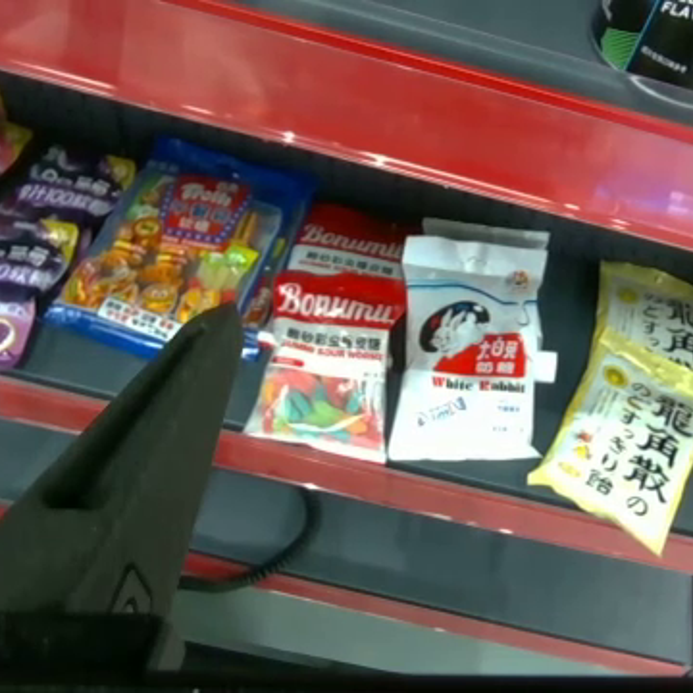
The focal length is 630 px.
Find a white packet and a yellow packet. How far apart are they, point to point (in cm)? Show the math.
White packet: at (470, 280), depth ≈ 62.5 cm
Yellow packet: at (624, 451), depth ≈ 59.7 cm
Offset in the image plane ≈ 21.9 cm
Depth offset = 62.5 - 59.7 = 2.8 cm
Distance = √(offset in the image plane² + depth offset²) = √(21.9² + 2.8²) = 22.1 cm
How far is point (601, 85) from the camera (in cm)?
21.9
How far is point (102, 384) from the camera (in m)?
0.562
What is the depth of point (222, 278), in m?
0.603
